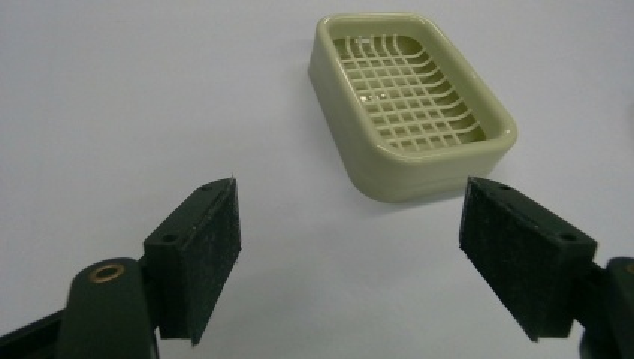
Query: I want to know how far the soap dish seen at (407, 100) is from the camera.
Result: 19.1 cm.
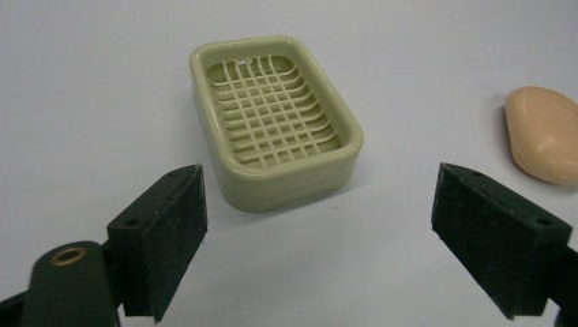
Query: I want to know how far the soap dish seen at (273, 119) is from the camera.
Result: 19.2 cm.
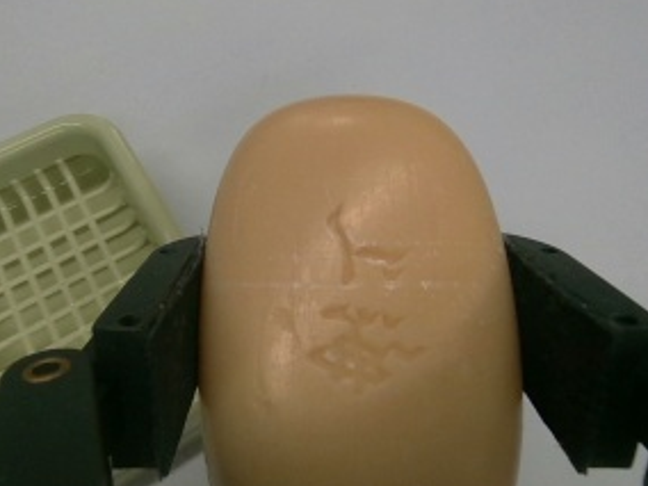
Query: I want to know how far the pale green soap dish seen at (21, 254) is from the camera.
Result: 17.0 cm.
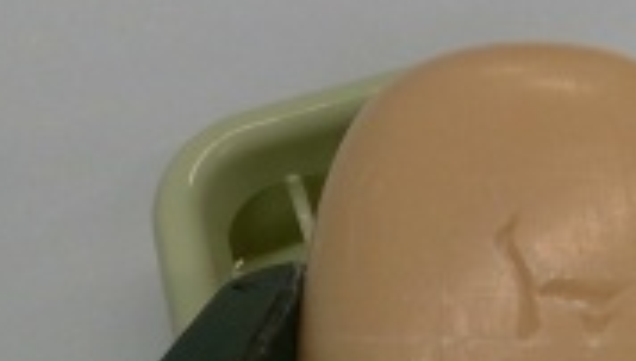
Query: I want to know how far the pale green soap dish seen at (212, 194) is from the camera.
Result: 14.1 cm.
